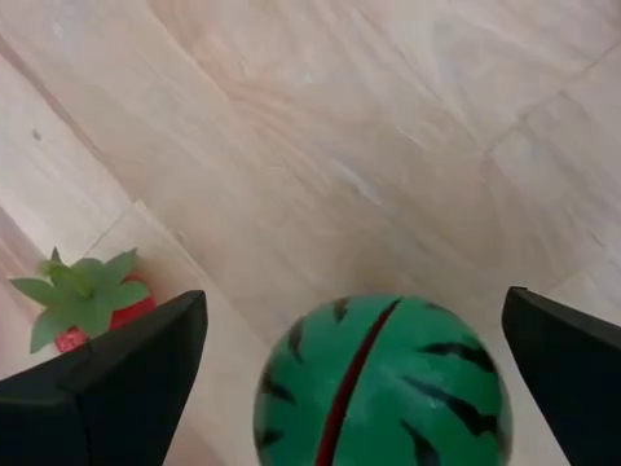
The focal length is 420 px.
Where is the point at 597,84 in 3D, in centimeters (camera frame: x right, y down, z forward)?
(7.7, -4.0, 11.1)

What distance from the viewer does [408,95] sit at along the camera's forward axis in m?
0.122

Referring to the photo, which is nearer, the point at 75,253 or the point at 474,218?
the point at 474,218

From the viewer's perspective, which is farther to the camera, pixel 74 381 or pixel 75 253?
pixel 75 253

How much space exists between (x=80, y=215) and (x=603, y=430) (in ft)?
0.531

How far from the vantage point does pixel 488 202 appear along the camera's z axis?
12.2cm

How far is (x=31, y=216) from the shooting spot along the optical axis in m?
0.156

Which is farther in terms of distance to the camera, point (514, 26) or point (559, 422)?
point (514, 26)

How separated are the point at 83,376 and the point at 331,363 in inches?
2.07

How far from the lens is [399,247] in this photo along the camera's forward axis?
13.0 cm

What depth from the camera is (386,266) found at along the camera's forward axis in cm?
13.2

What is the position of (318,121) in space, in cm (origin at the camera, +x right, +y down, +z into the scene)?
(0.3, -3.4, 12.8)

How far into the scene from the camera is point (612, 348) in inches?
2.80

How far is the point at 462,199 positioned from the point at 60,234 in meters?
0.142

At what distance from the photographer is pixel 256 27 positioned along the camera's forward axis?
12.7 cm

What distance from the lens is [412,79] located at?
0.121 metres

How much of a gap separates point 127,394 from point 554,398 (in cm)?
8.3
